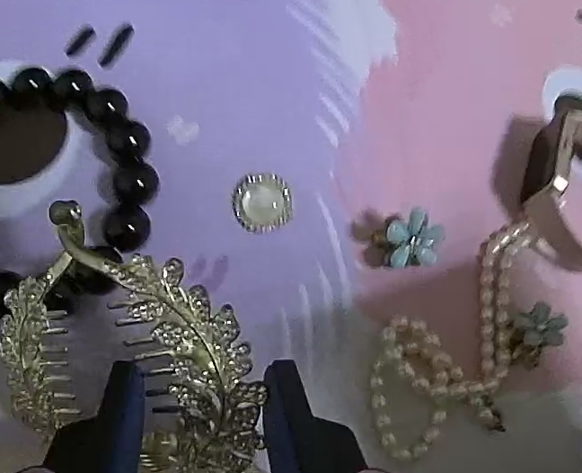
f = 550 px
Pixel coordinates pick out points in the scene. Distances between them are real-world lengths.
Input: What's the straight distance from the spot at (478, 290) over to the spot at (25, 111)?
Output: roughly 17.7 centimetres
Input: What distance separates the spot at (25, 111) from the camera?
Output: I'd estimate 18.1 centimetres.
Input: Camera distance of the spot at (319, 189)?
Output: Maybe 19.4 centimetres.
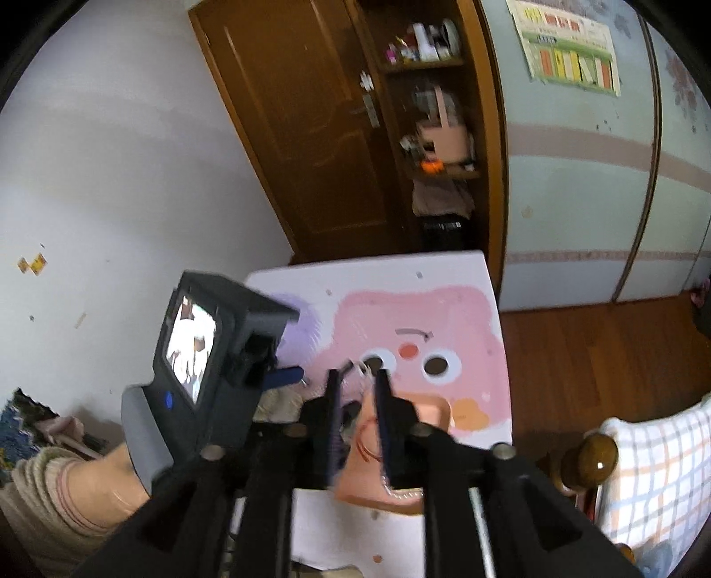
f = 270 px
Input: What's the straight distance from the spot at (293, 97) over to the spot at (511, 134)?
Output: roughly 116.0 centimetres
Input: What distance separates the spot at (466, 214) from the camera?
Output: I'd estimate 116.4 centimetres.
Input: Camera distance of the spot at (180, 185)?
Output: Maybe 97.6 centimetres.
